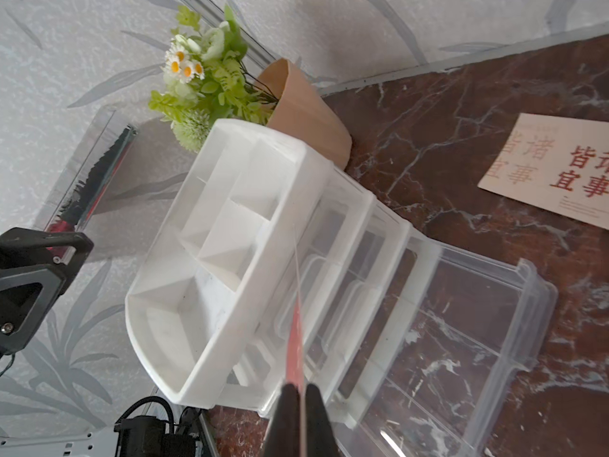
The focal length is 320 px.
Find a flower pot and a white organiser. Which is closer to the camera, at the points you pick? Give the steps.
Flower pot: at (303, 117), depth: about 51.8 cm
White organiser: at (404, 299), depth: about 39.9 cm
Depths: 39.9 < 51.8
Closer: white organiser
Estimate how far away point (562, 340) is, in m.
0.276
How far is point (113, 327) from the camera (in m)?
0.788
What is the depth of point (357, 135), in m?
0.623
